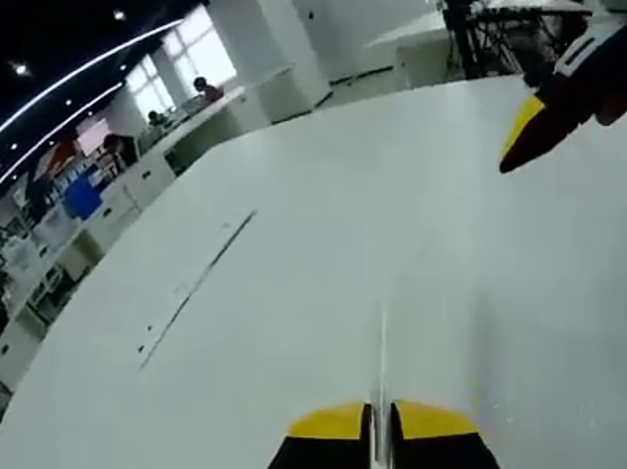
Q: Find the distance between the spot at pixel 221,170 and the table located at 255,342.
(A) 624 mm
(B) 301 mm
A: (A)
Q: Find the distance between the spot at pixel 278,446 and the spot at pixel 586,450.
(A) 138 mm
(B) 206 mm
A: (B)
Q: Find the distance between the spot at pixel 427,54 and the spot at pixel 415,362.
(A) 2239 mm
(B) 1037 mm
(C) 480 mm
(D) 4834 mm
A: (A)
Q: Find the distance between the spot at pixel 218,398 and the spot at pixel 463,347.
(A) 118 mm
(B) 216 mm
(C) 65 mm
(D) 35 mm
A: (B)
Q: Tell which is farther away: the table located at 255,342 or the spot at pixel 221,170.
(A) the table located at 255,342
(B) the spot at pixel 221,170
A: (B)
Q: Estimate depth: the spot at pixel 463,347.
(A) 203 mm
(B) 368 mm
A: (A)
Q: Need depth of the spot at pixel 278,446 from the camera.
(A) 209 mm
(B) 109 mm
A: (A)
